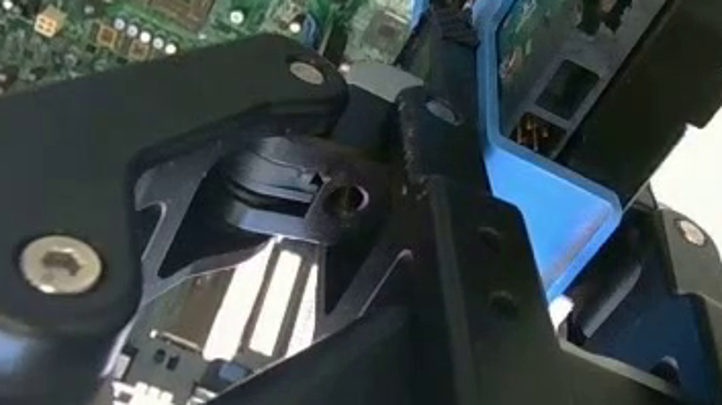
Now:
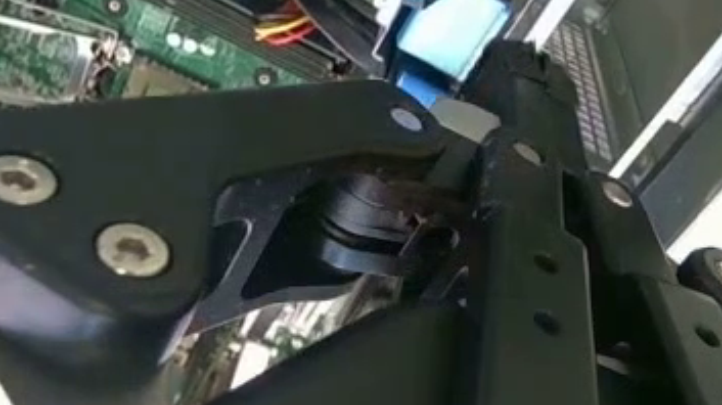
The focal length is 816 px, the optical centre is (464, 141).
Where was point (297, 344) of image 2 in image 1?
hidden
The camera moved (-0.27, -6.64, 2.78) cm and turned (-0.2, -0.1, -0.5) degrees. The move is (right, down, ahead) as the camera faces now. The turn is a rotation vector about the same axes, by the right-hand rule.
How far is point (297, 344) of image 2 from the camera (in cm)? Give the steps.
Match in image 1: hidden, so can't triangulate
Depth by eye ≈ 48.1 cm
